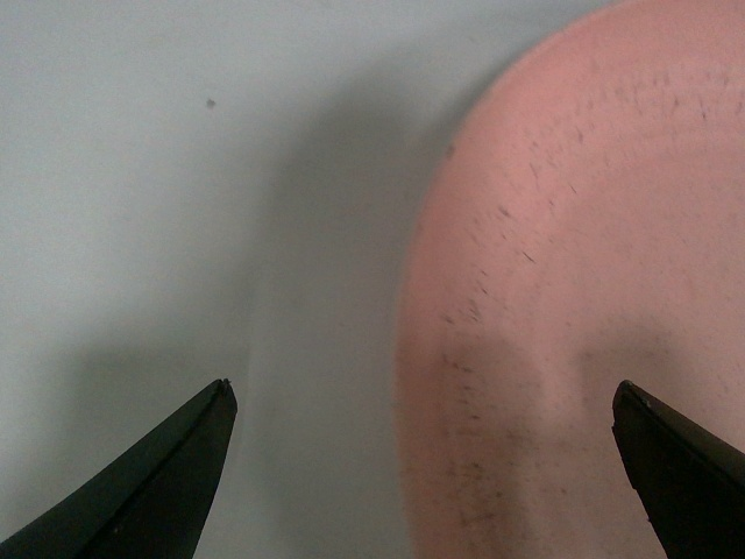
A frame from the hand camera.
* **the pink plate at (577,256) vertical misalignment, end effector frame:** Up by 0.4 in.
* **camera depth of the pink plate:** 5.2 in.
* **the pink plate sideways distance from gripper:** Right by 2.0 in.
